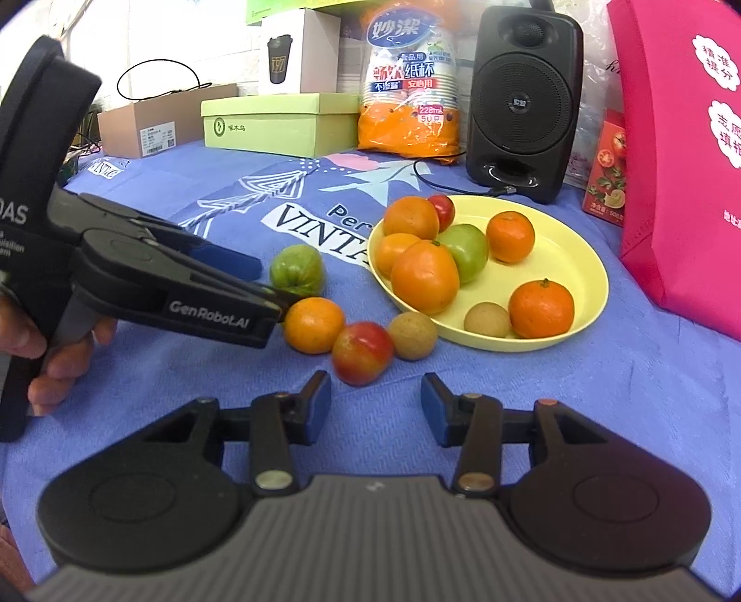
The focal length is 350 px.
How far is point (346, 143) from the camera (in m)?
0.474
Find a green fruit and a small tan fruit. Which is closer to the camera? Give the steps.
Green fruit: pixel (297, 268), depth ~ 20.2 cm
Small tan fruit: pixel (412, 331), depth ~ 17.6 cm
Comparison: 17.6 < 20.2
Closer to the camera: small tan fruit
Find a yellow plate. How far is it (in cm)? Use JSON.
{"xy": [562, 255], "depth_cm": 26.3}
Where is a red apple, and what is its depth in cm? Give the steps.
Position in the image: (364, 346)
Edge pixels: (337, 376), (385, 329)
Span in the image = sqrt((385 - 337)**2 + (376 - 329)**2) = 67 px
Real span ~ 3.3 cm
Distance = focal length * real span / span in the image = 350 * 3.3 / 67 = 17.2 cm
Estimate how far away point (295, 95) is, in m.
0.400
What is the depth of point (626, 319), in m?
0.205
